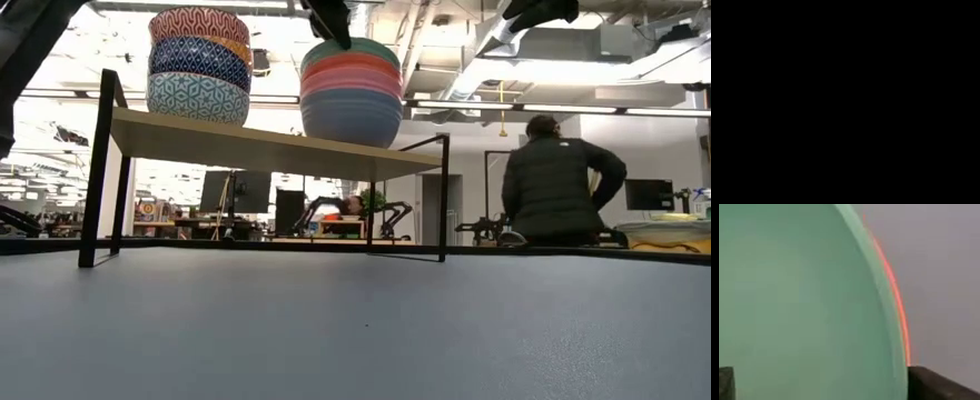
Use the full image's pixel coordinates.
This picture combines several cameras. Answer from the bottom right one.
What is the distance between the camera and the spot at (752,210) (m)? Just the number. 0.148
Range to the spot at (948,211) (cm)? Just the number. 40.8
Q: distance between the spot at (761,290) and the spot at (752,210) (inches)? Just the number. 1.3
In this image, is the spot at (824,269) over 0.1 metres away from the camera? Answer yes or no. Yes.
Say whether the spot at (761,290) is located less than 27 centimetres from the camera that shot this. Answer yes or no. Yes.
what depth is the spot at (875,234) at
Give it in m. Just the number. 0.404
